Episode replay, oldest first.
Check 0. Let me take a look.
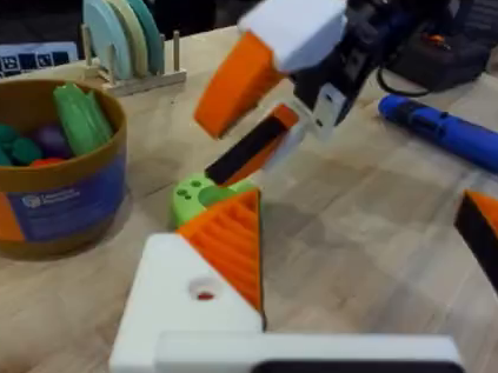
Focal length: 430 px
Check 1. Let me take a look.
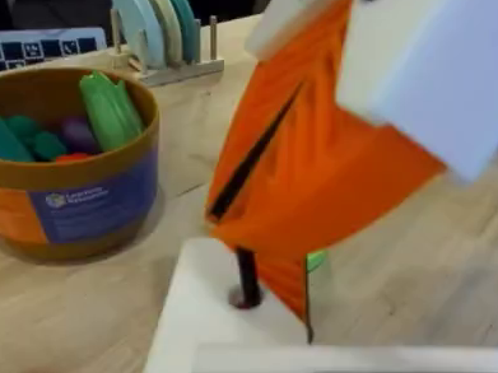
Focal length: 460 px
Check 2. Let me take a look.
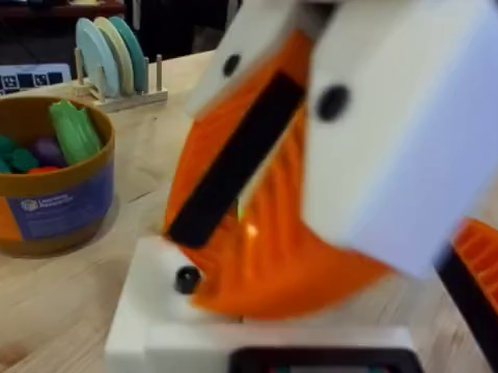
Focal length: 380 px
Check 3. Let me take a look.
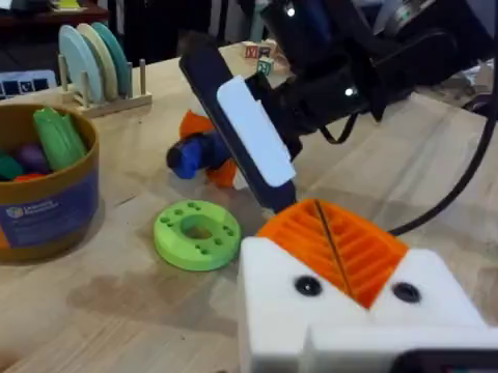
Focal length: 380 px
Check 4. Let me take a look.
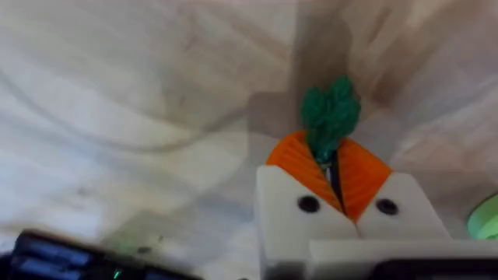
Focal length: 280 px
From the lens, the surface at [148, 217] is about 25 cm away.
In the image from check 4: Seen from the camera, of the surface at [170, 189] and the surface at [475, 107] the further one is the surface at [170, 189].
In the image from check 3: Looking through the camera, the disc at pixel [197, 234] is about 40 cm away.
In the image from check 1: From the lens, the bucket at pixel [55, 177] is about 30 cm away.
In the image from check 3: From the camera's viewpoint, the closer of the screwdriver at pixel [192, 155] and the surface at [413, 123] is the screwdriver at pixel [192, 155].
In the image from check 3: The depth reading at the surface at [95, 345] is 28 cm.
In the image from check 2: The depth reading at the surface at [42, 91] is 59 cm.
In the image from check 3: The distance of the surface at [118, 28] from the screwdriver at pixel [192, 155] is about 263 cm.
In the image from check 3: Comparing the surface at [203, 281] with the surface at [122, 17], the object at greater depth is the surface at [122, 17].
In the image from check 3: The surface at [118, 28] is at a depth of 266 cm.
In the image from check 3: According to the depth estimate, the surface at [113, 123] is 56 cm from the camera.
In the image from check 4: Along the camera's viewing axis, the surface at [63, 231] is 26 cm out.
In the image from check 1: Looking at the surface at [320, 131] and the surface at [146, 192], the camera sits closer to the surface at [320, 131].
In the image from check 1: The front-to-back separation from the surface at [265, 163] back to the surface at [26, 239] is 21 cm.
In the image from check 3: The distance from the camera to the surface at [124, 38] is 263 cm.
